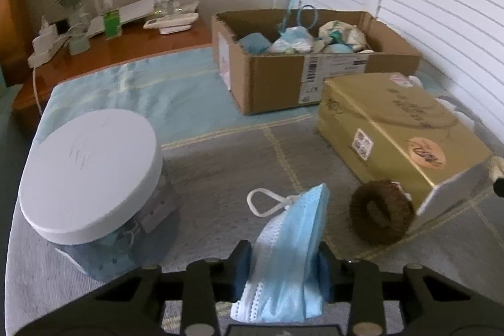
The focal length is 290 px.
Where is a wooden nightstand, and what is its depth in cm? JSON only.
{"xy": [138, 42], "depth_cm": 53.8}
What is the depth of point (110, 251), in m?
0.14
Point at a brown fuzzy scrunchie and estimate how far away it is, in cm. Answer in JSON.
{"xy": [385, 194], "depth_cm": 18.1}
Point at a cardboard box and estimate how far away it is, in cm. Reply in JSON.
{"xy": [389, 130], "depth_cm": 18.7}
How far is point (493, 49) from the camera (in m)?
0.29
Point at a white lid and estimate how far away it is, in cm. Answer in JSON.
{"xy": [94, 172], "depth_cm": 13.0}
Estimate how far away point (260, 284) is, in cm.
12.4
